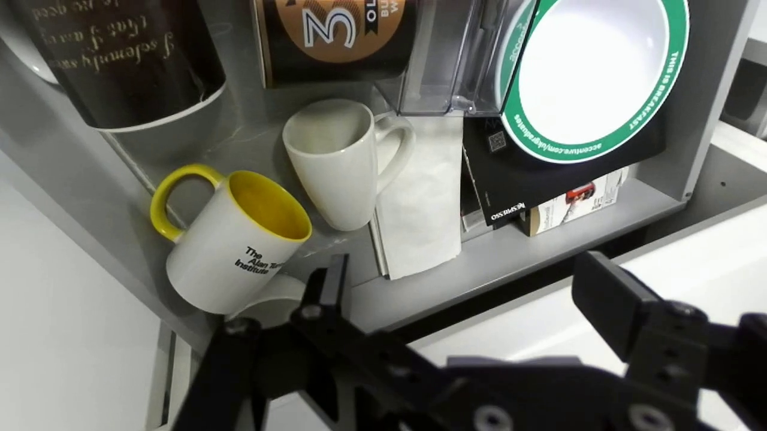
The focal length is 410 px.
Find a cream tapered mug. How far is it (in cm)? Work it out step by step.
Position in the image: (338, 179)
Endpoints: (310, 200), (368, 108)
Span in the image = sqrt((368 - 310)^2 + (200 - 108)^2) = 109 px
Real span: about 8.7 cm
Distance = focal length * real span / span in the image = 410 * 8.7 / 109 = 32.7 cm
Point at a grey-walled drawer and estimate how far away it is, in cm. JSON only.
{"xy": [709, 113], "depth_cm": 38.6}
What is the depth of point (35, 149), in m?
0.26
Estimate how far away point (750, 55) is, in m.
0.37
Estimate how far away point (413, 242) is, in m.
0.45
